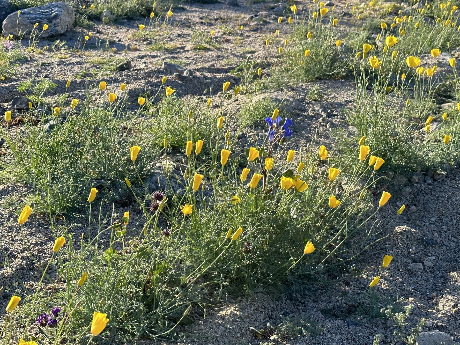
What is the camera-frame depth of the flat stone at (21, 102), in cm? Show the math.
Opposite edges: (11, 102), (30, 102)
Actual span parallel to the image plane ≈ 17.0 cm
Span in the image = 30 − 11 = 19 px
Focal length ≈ 520 px
Distance from the camera = focal length × actual span ÷ span in the image = 520 × 17.0 ÷ 19 = 465.3 cm
